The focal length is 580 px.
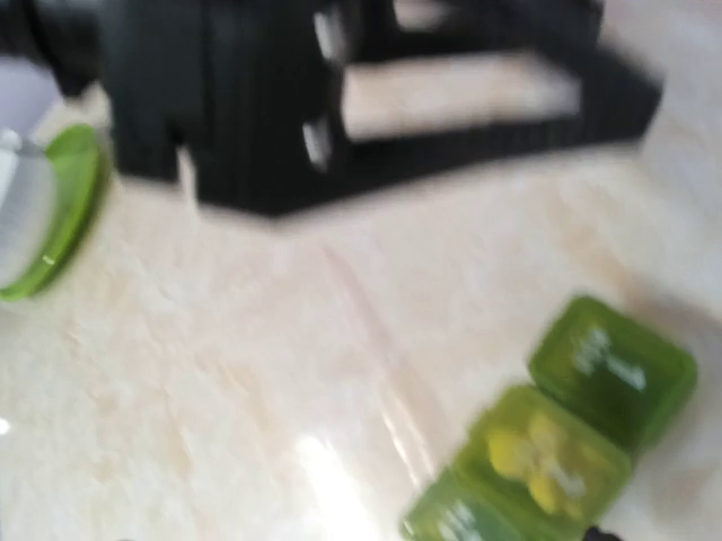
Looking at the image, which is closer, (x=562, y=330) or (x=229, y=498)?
(x=562, y=330)

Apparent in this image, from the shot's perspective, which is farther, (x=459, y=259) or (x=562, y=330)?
(x=459, y=259)

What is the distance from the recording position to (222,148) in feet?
0.332

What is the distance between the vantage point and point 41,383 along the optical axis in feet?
1.153

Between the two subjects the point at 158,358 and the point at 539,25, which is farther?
the point at 158,358

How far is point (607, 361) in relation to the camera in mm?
141

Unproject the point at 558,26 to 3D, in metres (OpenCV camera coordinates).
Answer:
(0.034, -0.041, 0.090)

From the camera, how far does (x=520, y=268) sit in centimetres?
19.2

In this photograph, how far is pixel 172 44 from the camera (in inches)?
3.45

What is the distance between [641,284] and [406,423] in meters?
0.090

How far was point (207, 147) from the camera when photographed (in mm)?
102

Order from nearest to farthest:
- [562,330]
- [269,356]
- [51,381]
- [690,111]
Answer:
[562,330] → [690,111] → [269,356] → [51,381]

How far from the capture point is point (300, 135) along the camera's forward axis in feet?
0.326

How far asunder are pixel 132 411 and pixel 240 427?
3.21 inches

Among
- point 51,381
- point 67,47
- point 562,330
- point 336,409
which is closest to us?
point 67,47

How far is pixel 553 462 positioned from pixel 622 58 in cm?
9.1

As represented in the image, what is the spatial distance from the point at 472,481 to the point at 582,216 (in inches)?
3.88

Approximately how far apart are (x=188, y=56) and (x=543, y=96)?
0.529 feet

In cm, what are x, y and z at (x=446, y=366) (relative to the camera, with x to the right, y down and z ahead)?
(3.1, 3.3, 19.4)

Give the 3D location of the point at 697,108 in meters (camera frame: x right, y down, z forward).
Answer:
(0.116, -0.055, 0.174)

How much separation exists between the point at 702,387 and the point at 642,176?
0.072 meters

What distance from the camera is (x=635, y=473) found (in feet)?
0.484

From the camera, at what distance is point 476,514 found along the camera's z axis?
0.471ft
